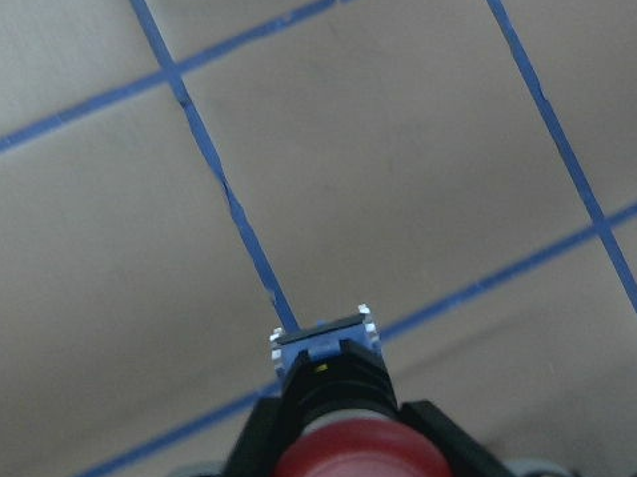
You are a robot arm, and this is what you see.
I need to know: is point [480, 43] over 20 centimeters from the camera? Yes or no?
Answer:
Yes.
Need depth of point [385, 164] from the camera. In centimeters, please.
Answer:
44.9 centimeters.
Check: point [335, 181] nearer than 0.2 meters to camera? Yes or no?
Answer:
No.
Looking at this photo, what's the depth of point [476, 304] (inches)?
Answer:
17.9 inches.
